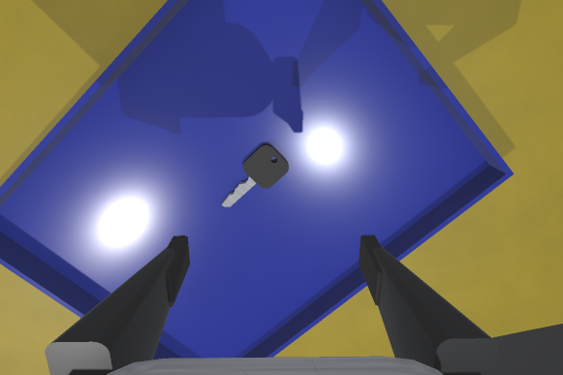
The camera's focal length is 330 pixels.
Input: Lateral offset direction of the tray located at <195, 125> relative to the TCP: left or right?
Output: Left.
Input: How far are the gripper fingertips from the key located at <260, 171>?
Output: 84 mm.
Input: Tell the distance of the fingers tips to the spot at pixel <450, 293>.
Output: 192 mm.
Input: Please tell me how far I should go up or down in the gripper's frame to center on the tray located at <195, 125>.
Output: Up by 29 mm.
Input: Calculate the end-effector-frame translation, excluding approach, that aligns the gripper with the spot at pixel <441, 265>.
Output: Right by 120 mm / down by 78 mm.
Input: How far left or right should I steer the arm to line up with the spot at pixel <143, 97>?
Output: Left by 75 mm.
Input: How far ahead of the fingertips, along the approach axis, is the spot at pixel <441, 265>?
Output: 96 mm.
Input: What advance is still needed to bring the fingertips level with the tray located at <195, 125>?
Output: 86 mm.
